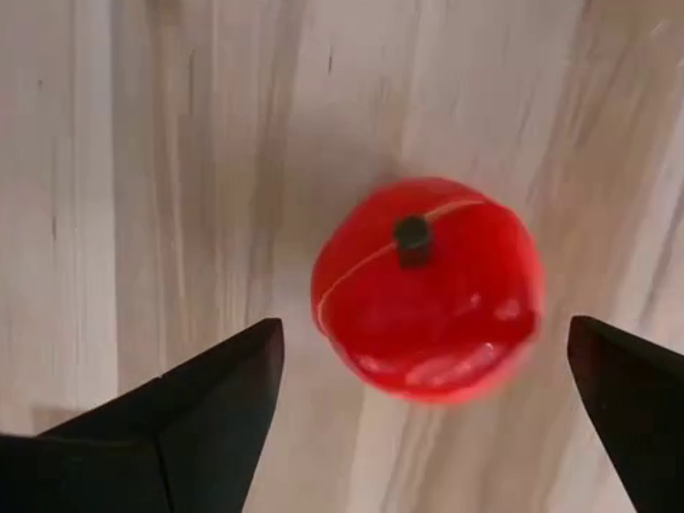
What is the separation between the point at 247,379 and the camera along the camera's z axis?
0.284ft

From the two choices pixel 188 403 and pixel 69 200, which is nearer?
pixel 188 403

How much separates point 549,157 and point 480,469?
115 mm

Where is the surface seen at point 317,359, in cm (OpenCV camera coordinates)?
(-0.8, 3.6, 16.3)

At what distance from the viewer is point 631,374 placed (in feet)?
0.253

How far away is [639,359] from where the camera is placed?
2.97 inches

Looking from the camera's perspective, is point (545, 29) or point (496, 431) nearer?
point (545, 29)

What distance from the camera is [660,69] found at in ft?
0.412

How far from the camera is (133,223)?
15.6 centimetres

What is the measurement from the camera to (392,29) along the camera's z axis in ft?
0.433

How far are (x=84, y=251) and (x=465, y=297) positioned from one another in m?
0.129

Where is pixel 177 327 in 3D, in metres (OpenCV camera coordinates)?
(-0.056, 0.024, 0.165)

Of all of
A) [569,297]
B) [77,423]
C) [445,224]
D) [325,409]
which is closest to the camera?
[77,423]

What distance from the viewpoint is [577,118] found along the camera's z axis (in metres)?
0.132

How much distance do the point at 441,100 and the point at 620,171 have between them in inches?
2.35

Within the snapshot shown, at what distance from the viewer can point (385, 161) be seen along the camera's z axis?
5.60 inches

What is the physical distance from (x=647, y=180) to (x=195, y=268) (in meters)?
0.147
